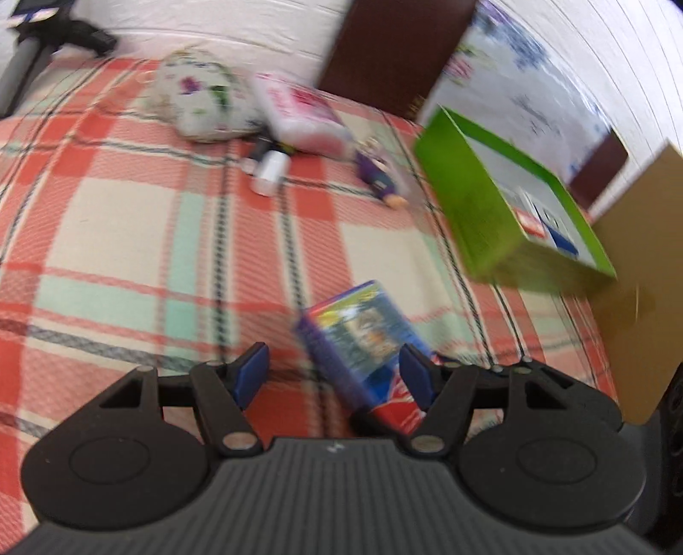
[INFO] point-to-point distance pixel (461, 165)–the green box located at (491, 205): 6.2 centimeters
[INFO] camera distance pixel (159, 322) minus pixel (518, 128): -33.2 centimeters
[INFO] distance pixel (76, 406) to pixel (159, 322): 6.3 centimeters
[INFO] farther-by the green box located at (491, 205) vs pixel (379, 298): 6.7 centimeters
